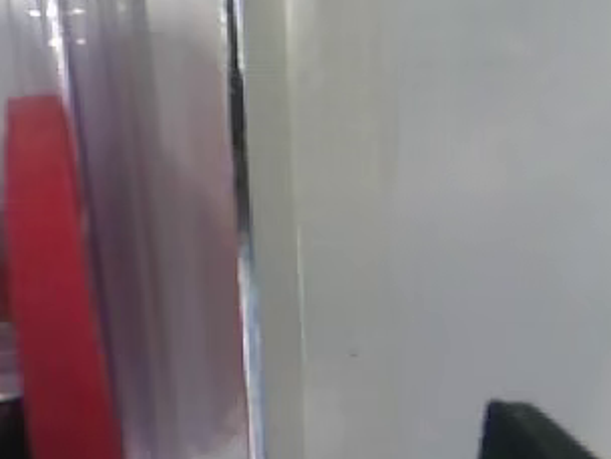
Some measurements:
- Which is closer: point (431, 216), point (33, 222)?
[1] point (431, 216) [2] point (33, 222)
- [2]
